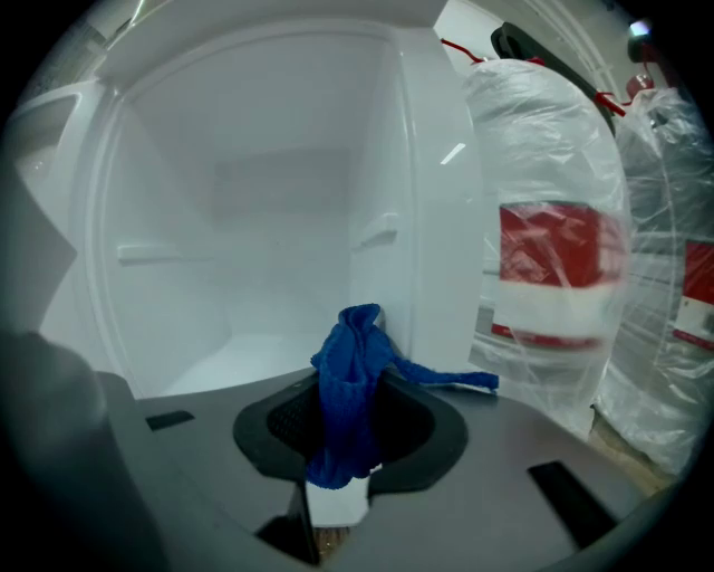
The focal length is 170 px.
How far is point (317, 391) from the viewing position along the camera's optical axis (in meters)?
0.082

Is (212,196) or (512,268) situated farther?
(212,196)

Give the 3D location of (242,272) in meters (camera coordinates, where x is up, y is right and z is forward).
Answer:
(0.017, -0.171, 0.221)

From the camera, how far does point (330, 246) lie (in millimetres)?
232

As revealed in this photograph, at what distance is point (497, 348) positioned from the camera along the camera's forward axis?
10.4 centimetres

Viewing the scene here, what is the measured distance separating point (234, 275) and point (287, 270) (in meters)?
0.083

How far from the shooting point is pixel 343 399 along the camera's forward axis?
7.7 centimetres

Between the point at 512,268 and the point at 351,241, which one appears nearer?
the point at 512,268

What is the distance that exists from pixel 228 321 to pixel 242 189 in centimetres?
20.1

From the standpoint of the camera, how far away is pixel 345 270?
24.0 cm

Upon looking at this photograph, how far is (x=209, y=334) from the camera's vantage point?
205mm

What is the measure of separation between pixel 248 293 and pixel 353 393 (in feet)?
0.743

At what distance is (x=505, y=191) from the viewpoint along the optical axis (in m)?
0.087

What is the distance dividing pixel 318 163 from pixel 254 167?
90 mm

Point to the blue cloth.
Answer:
(350, 380)

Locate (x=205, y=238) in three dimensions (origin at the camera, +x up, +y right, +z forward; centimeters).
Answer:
(6.6, -22.5, 19.5)

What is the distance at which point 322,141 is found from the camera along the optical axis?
18.9cm

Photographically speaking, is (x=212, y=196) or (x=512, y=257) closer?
(x=512, y=257)
